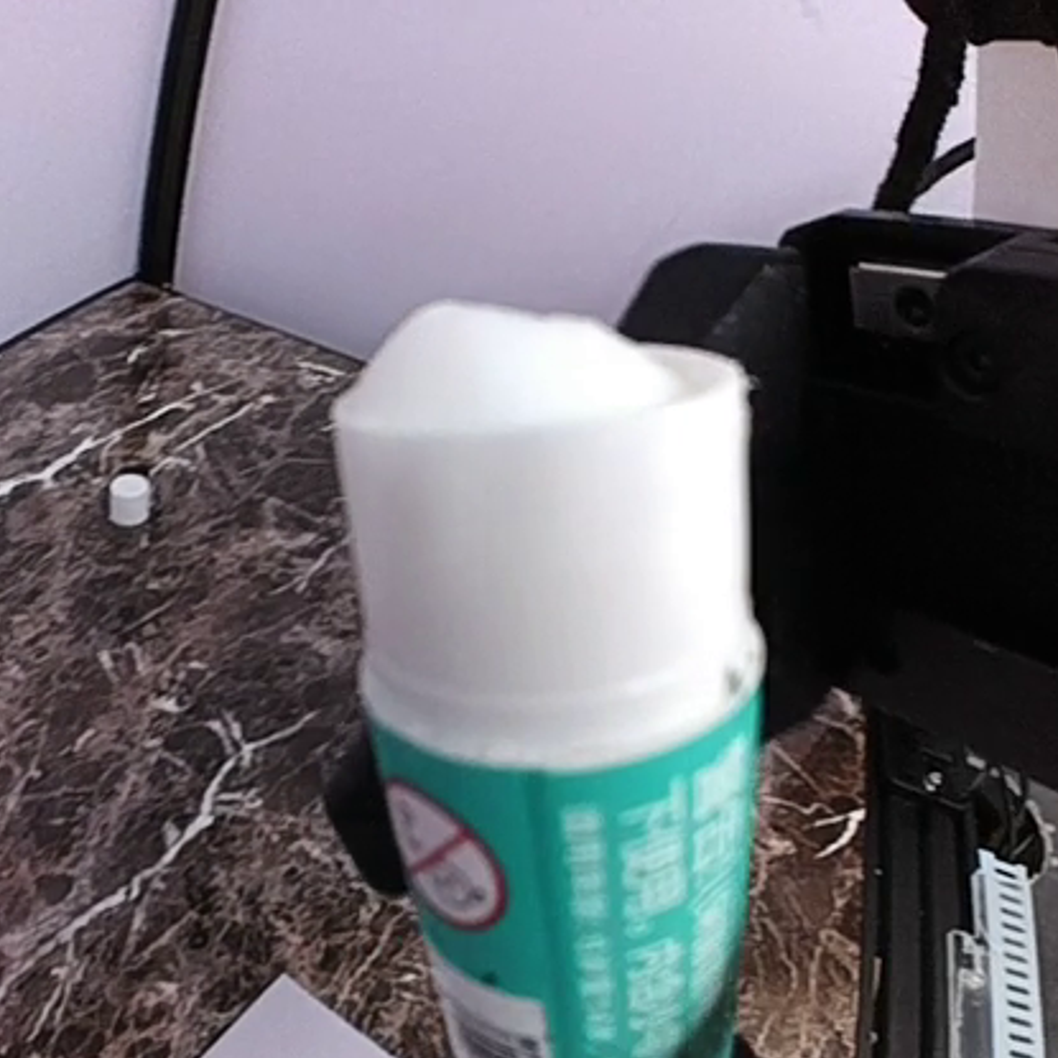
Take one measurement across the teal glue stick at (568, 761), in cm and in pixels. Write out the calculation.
True size ≈ 2.1 cm
Edges: (384, 772), (756, 751)
Apparent size = √((756 − 384)² + (772 − 751)²) = 373 px
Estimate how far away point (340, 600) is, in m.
0.494
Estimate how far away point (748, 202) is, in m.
0.625
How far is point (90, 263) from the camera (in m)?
0.669
